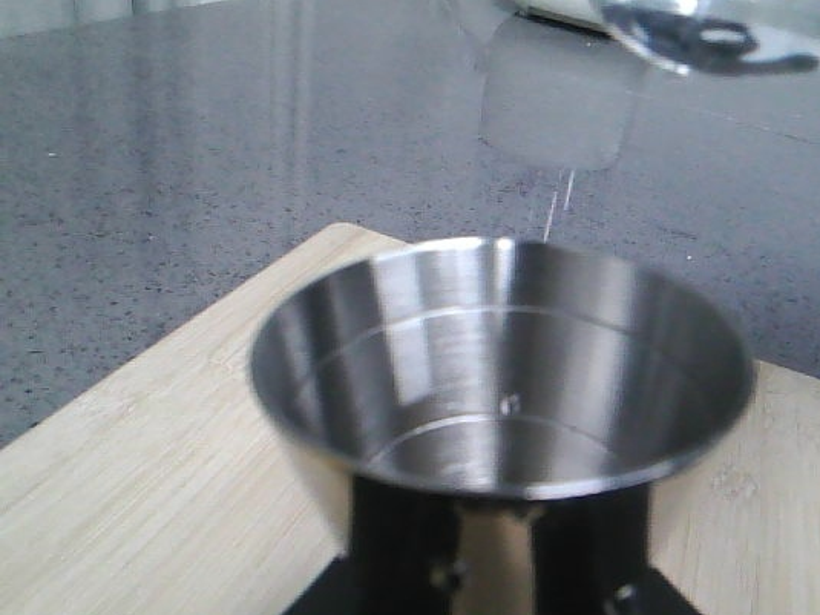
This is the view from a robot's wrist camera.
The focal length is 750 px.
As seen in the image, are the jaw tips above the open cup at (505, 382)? no
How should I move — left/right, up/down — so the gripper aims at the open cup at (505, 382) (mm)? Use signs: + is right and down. (3, -24)
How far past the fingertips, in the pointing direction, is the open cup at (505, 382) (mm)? 10
